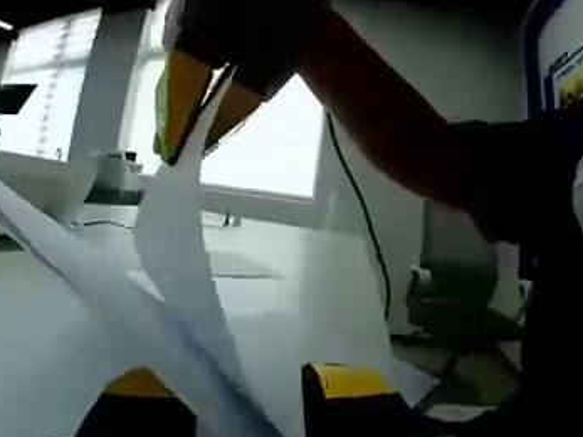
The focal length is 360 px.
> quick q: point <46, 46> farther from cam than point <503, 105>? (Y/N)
Y
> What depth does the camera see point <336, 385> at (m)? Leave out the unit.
0.09
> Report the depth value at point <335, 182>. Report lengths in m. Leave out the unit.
2.53
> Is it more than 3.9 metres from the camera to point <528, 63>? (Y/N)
N
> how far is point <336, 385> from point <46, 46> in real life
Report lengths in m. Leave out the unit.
4.61
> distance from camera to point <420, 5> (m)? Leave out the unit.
2.35
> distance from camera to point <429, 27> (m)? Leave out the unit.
2.34
